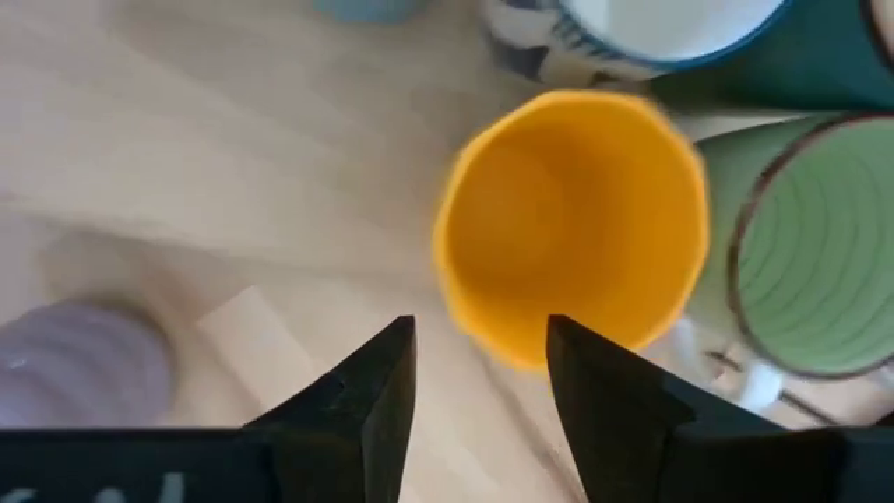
How far in front of the tool tip does the green mug at pixel 792,295 sit along the gripper's axis, ignoring sideways offset?
Approximately 5.5 centimeters
Sideways distance, fingertips to the green mug at pixel 792,295?
Right 12.0 centimeters
How far forward is the orange mug at pixel 573,222, measured from the fingertips along where the gripper points?
Approximately 11.8 centimeters
